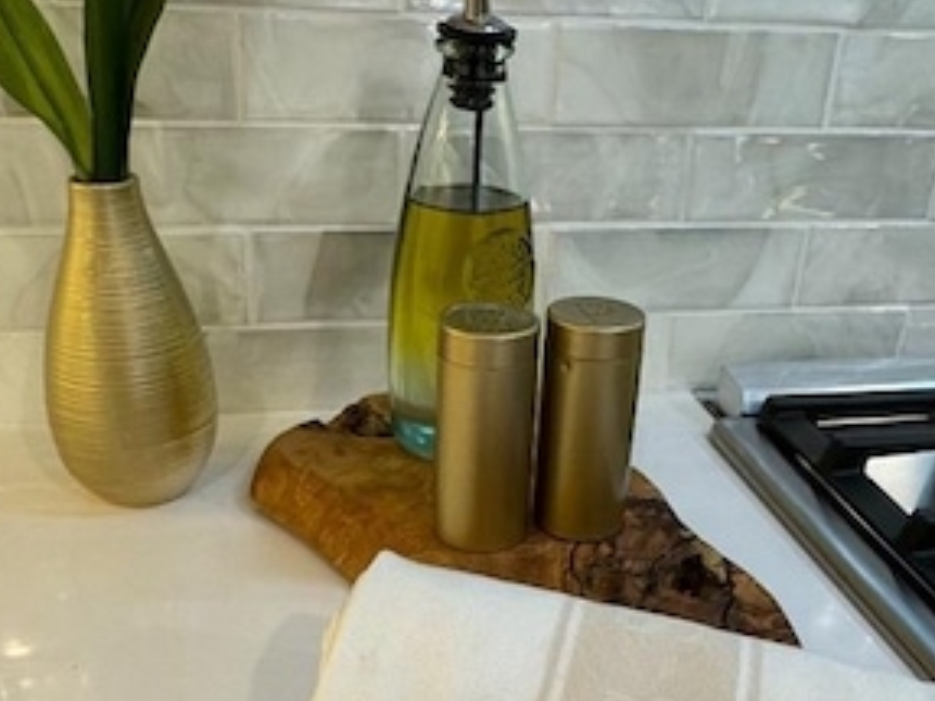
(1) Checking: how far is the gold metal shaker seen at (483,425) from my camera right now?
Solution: In camera coordinates, the gold metal shaker seen at (483,425) has a depth of 608 millimetres.
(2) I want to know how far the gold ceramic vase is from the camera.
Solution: The gold ceramic vase appears at a camera distance of 647 millimetres.
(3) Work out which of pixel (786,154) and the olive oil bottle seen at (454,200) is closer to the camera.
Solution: Of pixel (786,154) and the olive oil bottle seen at (454,200), nearest the camera position is the olive oil bottle seen at (454,200).
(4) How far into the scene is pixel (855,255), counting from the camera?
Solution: In camera coordinates, pixel (855,255) has a depth of 841 millimetres.
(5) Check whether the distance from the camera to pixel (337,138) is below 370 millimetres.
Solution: No
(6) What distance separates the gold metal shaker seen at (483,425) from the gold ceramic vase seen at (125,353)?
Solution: A straight line from the gold metal shaker seen at (483,425) to the gold ceramic vase seen at (125,353) would be 171 millimetres long.
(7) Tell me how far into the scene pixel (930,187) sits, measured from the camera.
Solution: Pixel (930,187) has a depth from the camera of 831 millimetres.
